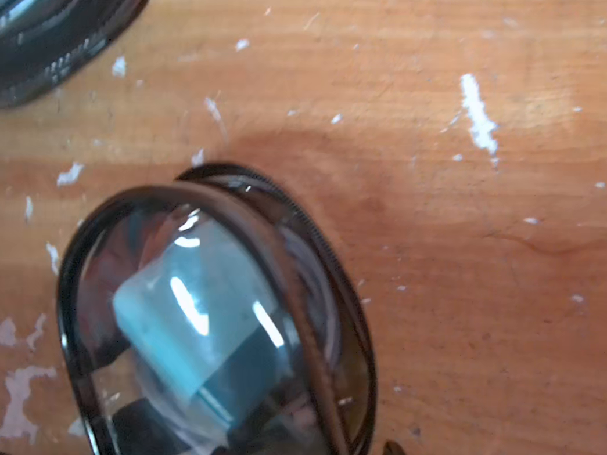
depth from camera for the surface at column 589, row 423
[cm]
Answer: around 11.8 cm
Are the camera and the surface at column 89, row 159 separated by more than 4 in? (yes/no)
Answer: yes
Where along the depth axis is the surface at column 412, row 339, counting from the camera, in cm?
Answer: around 12.9 cm
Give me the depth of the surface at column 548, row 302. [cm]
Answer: around 12.5 cm
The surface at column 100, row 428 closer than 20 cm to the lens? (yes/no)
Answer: yes
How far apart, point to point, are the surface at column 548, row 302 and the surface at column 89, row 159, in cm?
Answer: around 17.3 cm
